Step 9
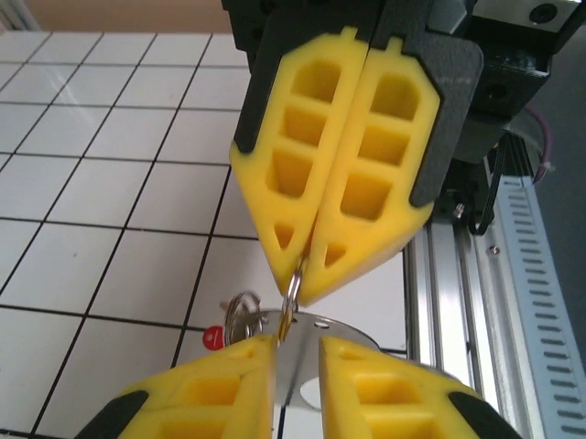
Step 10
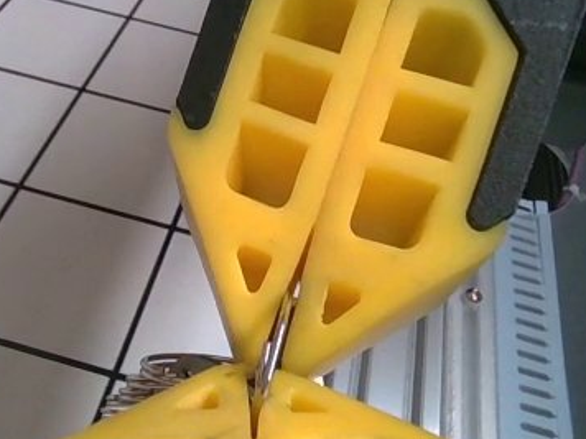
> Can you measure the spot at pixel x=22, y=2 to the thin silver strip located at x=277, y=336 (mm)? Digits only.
512
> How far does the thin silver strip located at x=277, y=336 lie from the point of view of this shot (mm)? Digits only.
92
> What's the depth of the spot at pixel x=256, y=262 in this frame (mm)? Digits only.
95
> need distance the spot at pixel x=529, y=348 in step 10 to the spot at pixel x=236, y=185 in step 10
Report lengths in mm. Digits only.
334
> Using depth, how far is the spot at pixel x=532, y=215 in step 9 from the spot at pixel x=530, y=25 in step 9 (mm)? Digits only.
334
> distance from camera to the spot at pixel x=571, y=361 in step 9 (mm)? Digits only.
294
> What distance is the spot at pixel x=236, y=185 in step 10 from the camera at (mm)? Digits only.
102
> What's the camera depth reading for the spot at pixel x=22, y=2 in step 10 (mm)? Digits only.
510
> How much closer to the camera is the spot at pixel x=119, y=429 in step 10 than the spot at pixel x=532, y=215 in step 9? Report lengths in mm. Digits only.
299
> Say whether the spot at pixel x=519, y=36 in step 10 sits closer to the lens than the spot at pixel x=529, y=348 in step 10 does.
yes
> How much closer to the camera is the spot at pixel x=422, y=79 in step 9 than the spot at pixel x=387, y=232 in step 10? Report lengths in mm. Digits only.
21
